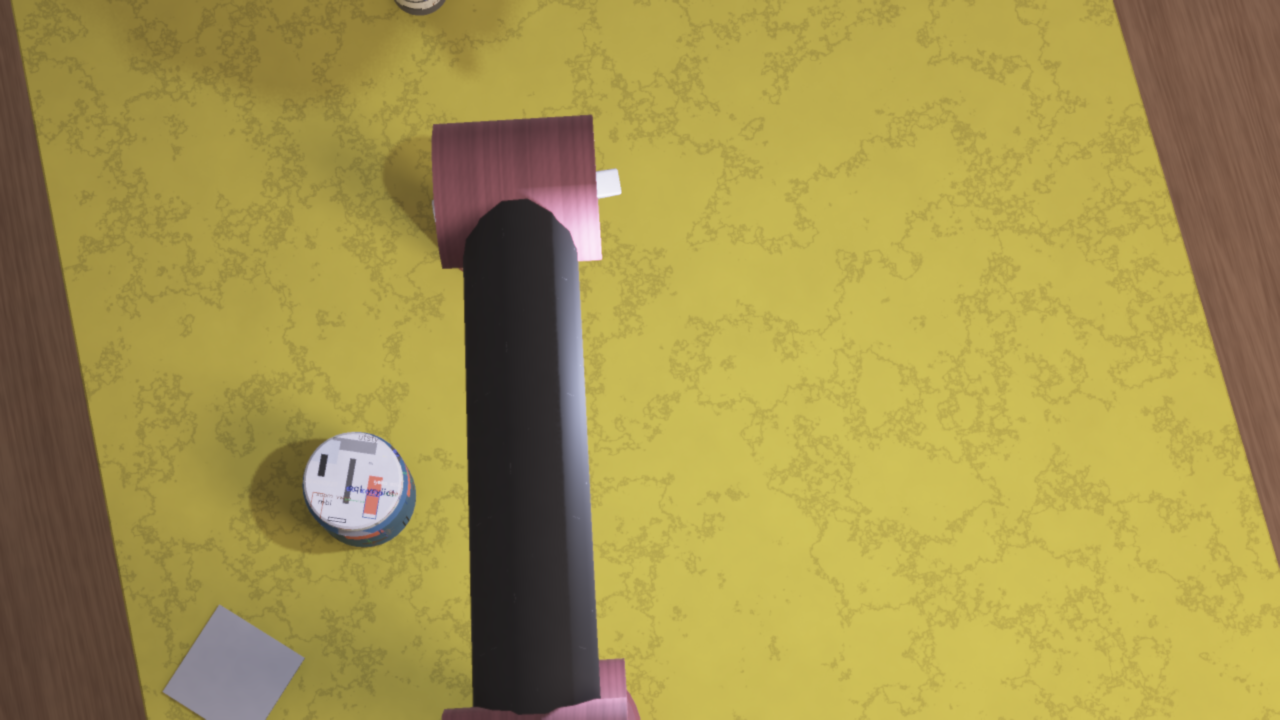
Prompt: Give the depth of the jar seen at <359, 489> relative to the camera.
Response: 1.86 meters.

Prompt: please estimate depth for the point at <751, 424>
Response: 1.97 meters.

Prompt: Looking at this photo, what's the depth of the tile seen at <233, 671>?
Response: 1.92 meters.

Prompt: Camera-to-point at <457, 400> range?
Response: 1.97 meters.

Prompt: Estimate the distance that separates the jar seen at <359, 489> and the tile seen at <233, 671>.
Response: 0.20 meters.

Prompt: What's the depth to the point at <357, 436>?
Response: 1.87 meters.

